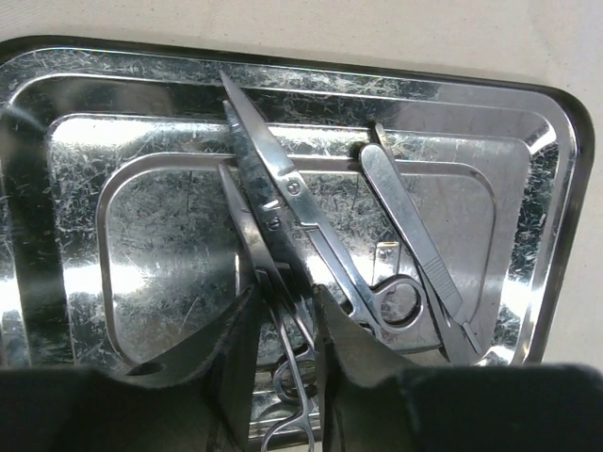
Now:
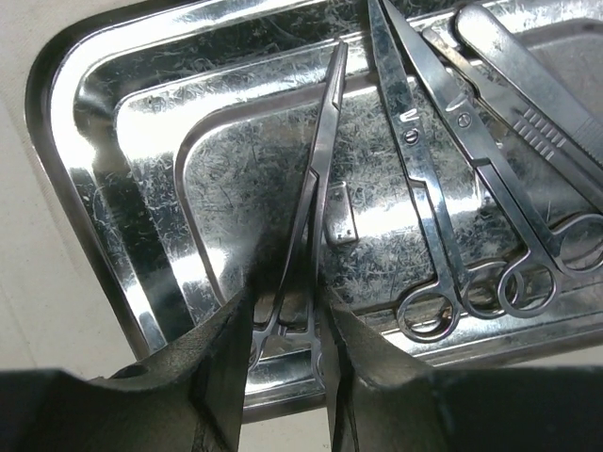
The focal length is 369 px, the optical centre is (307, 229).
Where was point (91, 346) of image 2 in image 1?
out of view
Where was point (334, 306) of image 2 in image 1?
on the gripper
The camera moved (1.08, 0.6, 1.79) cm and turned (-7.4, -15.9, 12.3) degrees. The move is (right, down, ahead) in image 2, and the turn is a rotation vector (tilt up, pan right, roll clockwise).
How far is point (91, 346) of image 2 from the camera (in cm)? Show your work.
Match in image 1: out of view, so can't triangulate
Depth by eye: about 14.8 cm
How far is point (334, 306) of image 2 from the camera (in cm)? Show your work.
Match in image 1: it moves with the camera, so can't triangulate
Depth by eye: about 11.5 cm
